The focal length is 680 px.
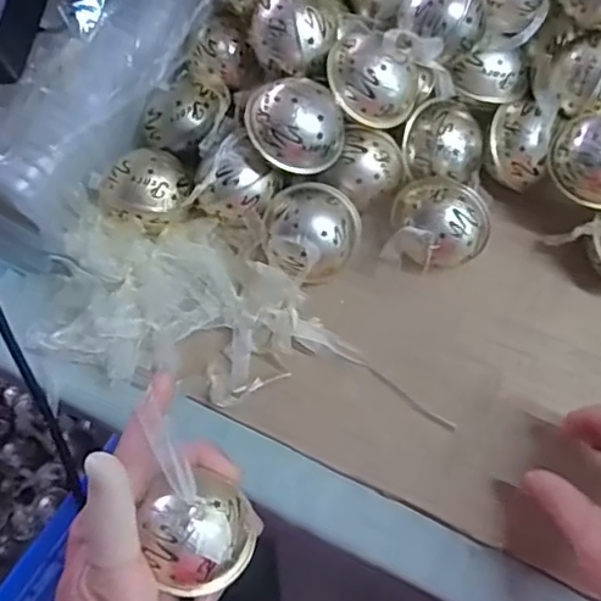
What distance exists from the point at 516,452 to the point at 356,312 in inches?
4.92

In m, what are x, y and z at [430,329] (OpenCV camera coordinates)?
(0.081, 0.018, 0.427)

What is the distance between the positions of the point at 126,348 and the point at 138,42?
19.0cm

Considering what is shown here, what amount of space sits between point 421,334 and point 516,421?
7.5cm

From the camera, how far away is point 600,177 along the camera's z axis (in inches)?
15.36

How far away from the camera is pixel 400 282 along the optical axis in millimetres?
441

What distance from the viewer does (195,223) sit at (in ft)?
1.45

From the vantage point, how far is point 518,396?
416 mm

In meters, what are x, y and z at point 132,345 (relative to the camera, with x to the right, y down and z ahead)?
(-0.100, 0.027, 0.404)

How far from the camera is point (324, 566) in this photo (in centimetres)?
120.0

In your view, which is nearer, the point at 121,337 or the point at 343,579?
the point at 121,337

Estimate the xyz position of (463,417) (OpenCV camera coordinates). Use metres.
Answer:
(0.096, 0.068, 0.406)

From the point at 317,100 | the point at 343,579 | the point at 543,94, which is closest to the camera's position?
the point at 317,100

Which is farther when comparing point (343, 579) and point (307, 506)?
point (343, 579)

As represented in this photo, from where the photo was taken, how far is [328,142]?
389 millimetres

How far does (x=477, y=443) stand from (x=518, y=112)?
0.677 feet

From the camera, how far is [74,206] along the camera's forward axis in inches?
16.47

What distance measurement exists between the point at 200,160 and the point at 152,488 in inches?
8.12

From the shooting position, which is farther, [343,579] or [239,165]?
[343,579]

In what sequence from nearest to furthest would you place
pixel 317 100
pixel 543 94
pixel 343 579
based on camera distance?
pixel 317 100 → pixel 543 94 → pixel 343 579

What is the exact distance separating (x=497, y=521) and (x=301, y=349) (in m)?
0.15

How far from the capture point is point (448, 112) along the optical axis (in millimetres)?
430

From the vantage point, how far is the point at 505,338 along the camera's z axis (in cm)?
42.4
